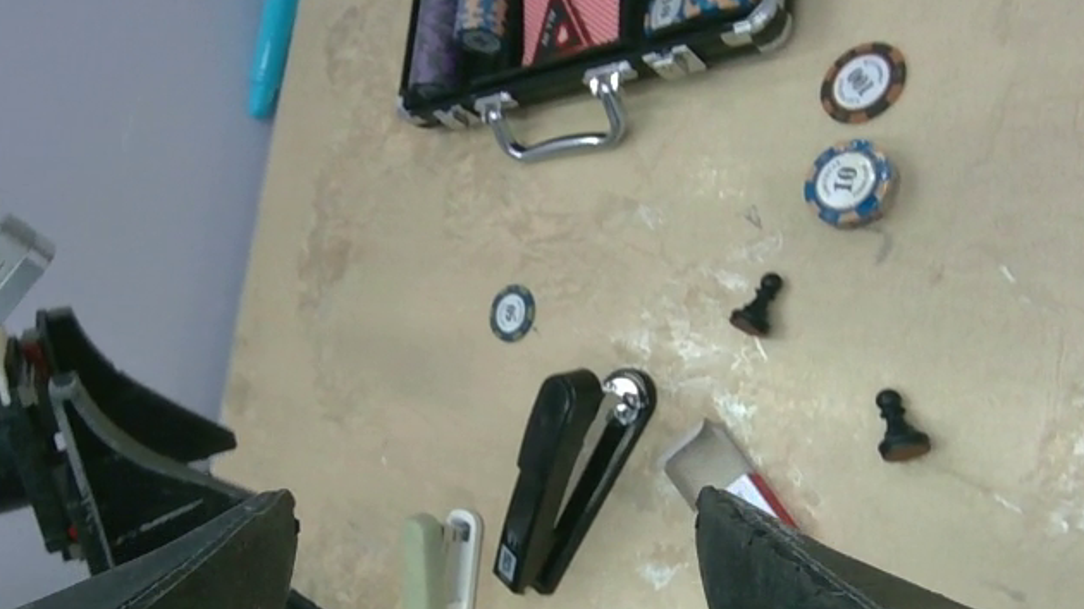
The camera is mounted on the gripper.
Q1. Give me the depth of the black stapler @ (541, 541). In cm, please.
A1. roughly 45 cm

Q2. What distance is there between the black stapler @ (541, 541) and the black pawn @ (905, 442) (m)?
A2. roughly 0.20 m

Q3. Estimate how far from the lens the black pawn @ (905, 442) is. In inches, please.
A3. roughly 13 in

